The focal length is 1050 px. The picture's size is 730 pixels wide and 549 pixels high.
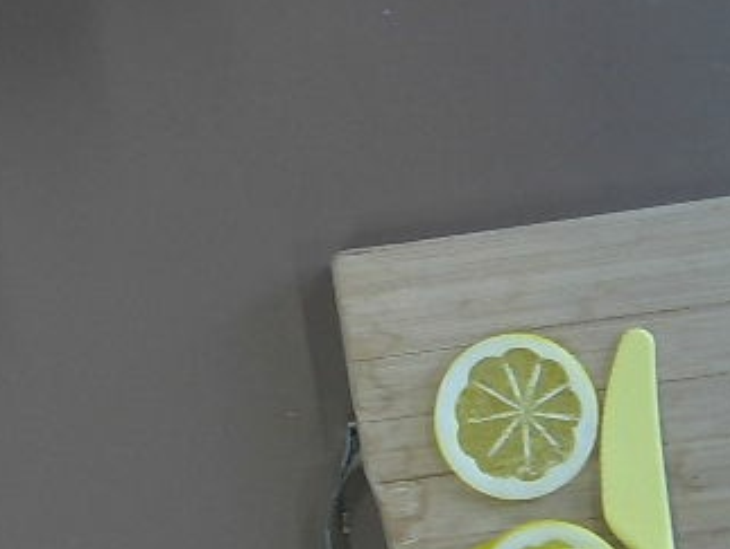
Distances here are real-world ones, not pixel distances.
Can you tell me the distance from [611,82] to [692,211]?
0.059 meters

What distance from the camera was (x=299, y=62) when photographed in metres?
0.401

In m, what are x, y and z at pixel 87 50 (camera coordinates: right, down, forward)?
(-0.105, -0.085, 0.394)

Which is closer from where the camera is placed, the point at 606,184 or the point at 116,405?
the point at 116,405

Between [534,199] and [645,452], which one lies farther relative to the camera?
[534,199]

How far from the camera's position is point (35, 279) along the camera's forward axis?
0.384 meters

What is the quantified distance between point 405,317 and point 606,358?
0.073 metres

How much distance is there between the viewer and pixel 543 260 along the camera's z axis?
386 mm

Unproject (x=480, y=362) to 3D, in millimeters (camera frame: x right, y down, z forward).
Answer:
(40, 31, 376)

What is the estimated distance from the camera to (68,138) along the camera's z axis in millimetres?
390

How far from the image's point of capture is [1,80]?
1.279ft

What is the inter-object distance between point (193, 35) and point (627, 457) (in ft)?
0.728

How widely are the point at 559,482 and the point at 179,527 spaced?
0.137m

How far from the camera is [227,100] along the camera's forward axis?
1.303 feet

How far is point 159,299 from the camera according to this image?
0.387m

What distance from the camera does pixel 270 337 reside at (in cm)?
39.0

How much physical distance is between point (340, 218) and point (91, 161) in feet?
0.315

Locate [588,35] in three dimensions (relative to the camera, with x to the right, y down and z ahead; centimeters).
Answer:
(8.5, -9.1, 41.2)

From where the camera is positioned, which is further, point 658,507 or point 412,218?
point 412,218

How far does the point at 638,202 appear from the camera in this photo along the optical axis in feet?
1.336

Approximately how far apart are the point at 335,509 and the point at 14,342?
0.134 meters
